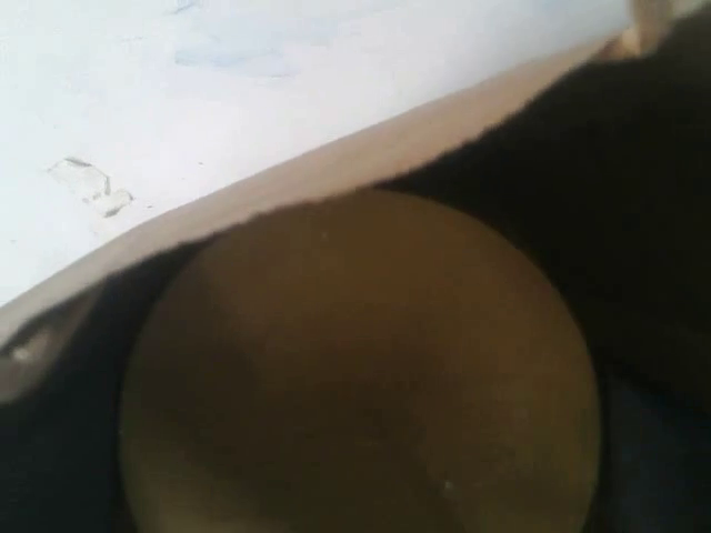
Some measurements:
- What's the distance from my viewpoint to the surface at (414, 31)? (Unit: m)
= 0.353
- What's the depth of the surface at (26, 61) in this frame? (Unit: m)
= 0.344
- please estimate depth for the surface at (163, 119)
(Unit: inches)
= 13.5
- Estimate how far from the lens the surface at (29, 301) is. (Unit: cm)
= 33.0
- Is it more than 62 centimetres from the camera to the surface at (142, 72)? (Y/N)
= N
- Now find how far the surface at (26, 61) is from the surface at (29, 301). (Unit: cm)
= 14.9
